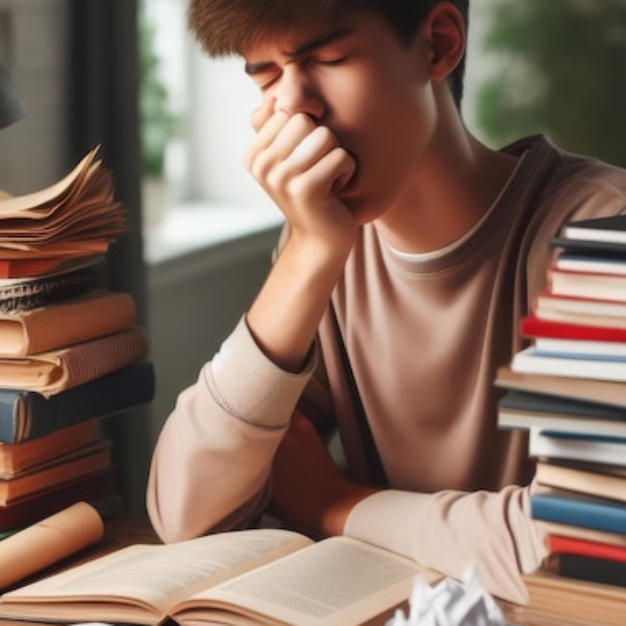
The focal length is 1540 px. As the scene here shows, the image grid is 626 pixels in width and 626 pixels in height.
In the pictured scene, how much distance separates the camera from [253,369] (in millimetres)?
1490

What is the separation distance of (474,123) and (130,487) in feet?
5.72

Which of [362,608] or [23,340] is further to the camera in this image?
[23,340]

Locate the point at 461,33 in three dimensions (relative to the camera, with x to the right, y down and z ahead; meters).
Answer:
(0.16, -0.31, 1.68)

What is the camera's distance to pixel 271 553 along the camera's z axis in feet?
4.62

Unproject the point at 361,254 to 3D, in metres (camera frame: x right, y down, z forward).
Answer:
(0.06, -0.07, 1.79)

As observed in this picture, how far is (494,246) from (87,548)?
54 centimetres

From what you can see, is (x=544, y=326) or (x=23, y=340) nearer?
(x=544, y=326)

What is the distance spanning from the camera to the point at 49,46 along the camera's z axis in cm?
371

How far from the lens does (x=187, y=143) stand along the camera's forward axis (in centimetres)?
471

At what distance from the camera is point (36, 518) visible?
62.5 inches

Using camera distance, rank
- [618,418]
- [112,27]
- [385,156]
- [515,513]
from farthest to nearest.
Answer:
1. [112,27]
2. [385,156]
3. [515,513]
4. [618,418]

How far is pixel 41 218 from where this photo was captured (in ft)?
5.06

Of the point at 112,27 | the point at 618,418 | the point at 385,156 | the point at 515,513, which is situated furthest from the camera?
the point at 112,27

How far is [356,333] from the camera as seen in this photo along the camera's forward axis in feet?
5.82

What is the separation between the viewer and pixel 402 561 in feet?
4.55

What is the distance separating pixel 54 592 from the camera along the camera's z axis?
52.0 inches

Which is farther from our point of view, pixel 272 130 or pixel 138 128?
pixel 138 128

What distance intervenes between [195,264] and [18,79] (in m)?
0.89

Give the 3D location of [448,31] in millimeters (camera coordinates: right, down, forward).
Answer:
(146, -303, 1662)

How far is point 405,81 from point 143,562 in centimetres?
57

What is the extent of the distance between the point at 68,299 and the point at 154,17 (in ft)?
9.44

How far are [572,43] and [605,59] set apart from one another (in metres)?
0.11
